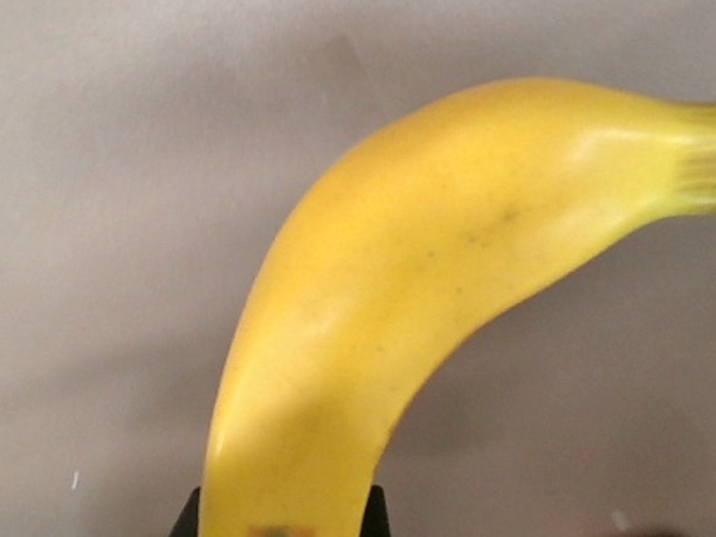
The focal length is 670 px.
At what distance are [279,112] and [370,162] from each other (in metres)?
0.08

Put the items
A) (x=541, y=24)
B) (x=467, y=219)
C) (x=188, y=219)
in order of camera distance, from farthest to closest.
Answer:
(x=188, y=219) > (x=541, y=24) > (x=467, y=219)

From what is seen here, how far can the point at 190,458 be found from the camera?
0.23 m

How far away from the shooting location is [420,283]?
10.5 centimetres

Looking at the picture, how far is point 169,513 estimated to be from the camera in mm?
242

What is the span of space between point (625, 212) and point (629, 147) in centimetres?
1.0

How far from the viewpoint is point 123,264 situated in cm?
20.5

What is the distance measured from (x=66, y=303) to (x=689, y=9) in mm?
198

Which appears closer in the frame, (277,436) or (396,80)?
(277,436)

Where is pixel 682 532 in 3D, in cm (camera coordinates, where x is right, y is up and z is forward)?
(11.3, -9.2, 23.5)

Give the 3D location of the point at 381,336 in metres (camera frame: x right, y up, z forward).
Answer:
(0.004, -0.011, 0.106)

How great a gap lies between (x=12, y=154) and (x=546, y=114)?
157mm

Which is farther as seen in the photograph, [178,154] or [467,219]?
[178,154]

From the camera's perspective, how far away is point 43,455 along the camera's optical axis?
0.23m

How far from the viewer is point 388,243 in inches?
4.11

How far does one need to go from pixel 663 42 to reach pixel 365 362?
0.13m

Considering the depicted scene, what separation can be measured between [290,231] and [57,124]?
11.0 centimetres

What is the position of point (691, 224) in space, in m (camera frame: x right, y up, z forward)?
(0.095, 0.013, 0.194)

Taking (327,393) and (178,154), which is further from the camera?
(178,154)

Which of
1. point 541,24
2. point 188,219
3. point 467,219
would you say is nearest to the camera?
point 467,219

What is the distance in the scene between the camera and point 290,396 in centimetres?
10.9

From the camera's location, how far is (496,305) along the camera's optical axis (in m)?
0.11

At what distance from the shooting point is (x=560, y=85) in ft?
0.37
